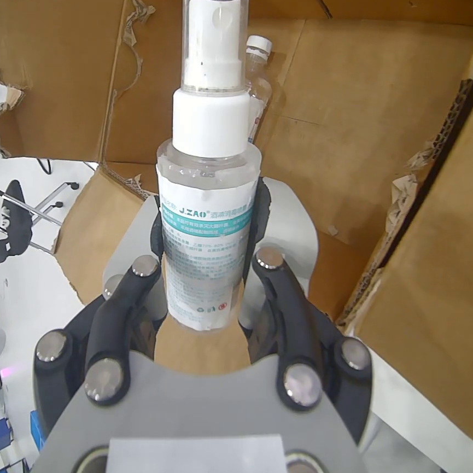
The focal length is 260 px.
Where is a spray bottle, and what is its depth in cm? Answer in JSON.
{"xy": [208, 169], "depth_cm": 8.4}
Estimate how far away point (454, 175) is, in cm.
10.5
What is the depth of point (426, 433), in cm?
23.5
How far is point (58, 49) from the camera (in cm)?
24.7
